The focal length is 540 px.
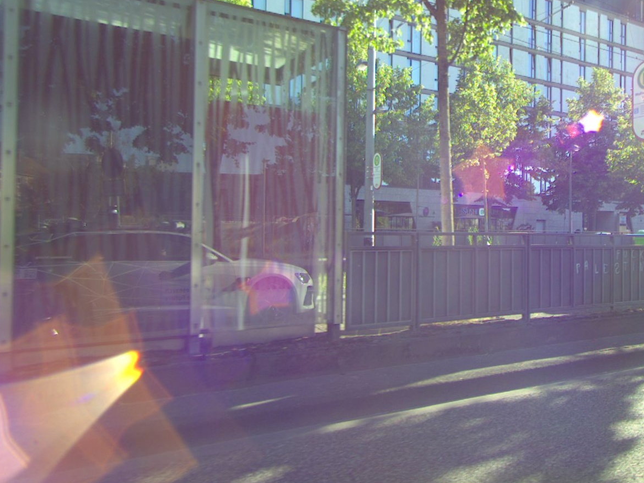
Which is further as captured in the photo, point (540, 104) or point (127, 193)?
point (540, 104)

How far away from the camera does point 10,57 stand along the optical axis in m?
4.01

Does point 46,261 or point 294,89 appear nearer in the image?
point 46,261

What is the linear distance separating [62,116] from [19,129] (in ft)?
0.93

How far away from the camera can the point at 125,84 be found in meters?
4.32

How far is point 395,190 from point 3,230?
4396 centimetres

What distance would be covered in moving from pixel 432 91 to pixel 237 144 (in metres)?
2.34

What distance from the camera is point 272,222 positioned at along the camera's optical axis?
15.9ft

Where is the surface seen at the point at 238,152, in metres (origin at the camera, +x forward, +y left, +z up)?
(4.75, 0.69, 0.73)

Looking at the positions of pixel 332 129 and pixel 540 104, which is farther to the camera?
pixel 540 104

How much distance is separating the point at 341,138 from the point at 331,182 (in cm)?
42

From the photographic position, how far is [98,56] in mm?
4287

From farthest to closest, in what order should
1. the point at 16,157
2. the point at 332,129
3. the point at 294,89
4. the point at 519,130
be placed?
the point at 519,130
the point at 294,89
the point at 332,129
the point at 16,157

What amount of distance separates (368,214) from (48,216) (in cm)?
1445

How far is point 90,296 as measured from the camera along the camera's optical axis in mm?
4288

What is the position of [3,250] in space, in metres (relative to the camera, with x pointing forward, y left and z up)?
(4.02, 2.10, -0.05)

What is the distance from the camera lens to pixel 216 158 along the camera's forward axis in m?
4.65

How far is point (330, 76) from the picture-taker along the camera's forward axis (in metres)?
4.83

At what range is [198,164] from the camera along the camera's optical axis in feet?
14.8

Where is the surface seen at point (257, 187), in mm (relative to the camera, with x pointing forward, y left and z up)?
(4782, 534, 446)

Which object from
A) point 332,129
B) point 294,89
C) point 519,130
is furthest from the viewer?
point 519,130

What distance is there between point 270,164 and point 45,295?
1901 millimetres

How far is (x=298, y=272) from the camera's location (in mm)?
4925
